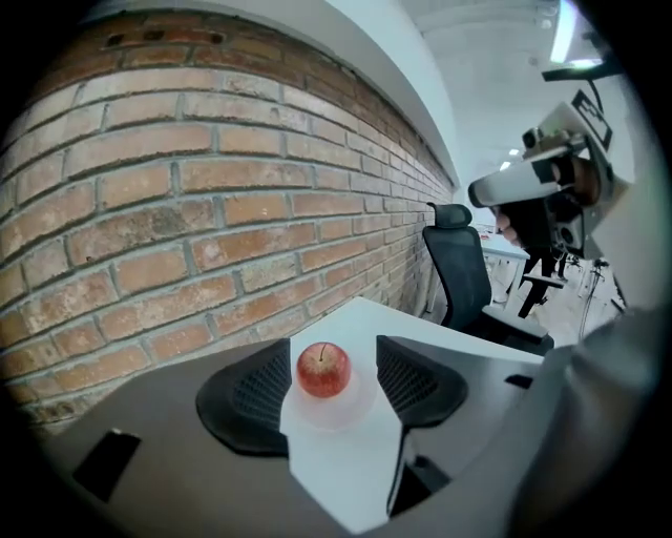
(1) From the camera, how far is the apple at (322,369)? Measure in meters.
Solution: Roughly 0.178 m.
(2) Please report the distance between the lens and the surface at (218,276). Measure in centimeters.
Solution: Roughly 21.2 cm.
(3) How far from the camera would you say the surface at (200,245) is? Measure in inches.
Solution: Roughly 7.3 in.
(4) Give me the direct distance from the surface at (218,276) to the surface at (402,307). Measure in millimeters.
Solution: Roughly 884 mm.
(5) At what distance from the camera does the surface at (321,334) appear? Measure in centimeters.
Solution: Roughly 33.7 cm.
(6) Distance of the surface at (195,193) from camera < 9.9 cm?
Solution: No.
